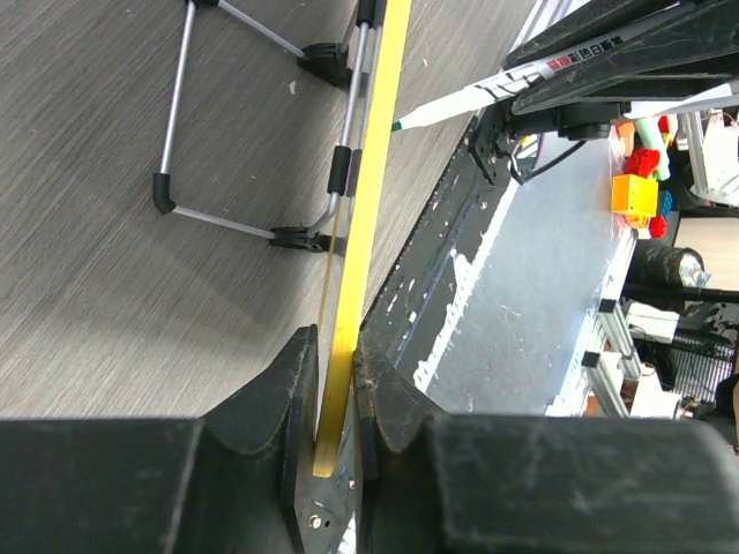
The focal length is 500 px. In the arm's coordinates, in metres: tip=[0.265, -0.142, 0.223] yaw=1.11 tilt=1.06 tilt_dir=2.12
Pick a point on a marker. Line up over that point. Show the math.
Marker: pixel (510, 81)
Going straight down, the gripper lands at: (96, 298)
Gap right in the picture ≈ 0.088 m
Gap up in the picture ≈ 0.095 m
Picture right, in the arm's axes = (cos(yaw), sin(yaw)) = (cos(1.11), sin(1.11)) = (0.445, 0.896)
Picture up, in the arm's axes = (-sin(yaw), cos(yaw)) = (-0.896, 0.445)
Move = gap right × picture right + gap up × picture up = 0.088 × (0.445, 0.896) + 0.095 × (-0.896, 0.445) = (-0.046, 0.121) m
New position = tip + move = (0.265, -0.142) + (-0.046, 0.121) = (0.219, -0.021) m
Distance to move = √((-0.046)² + 0.121²) = 0.129 m
Lined up to begin with (within 0.02 m)? 0.129 ≥ 0.02, so no
